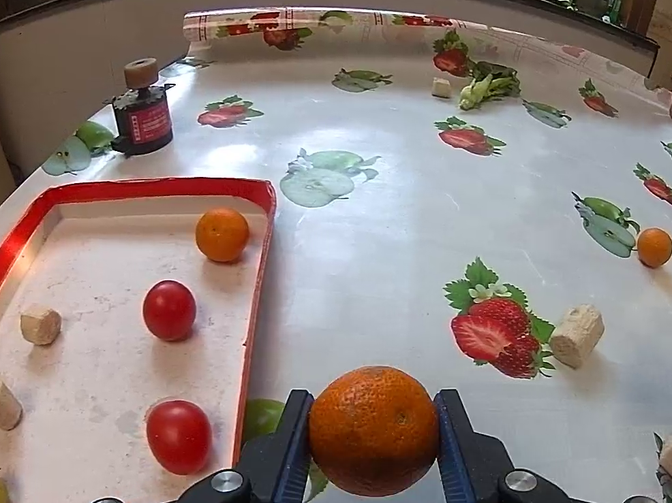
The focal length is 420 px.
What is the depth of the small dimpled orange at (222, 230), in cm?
26.5
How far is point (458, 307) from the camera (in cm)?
26.2
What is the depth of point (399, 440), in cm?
9.9
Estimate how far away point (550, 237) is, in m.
0.33
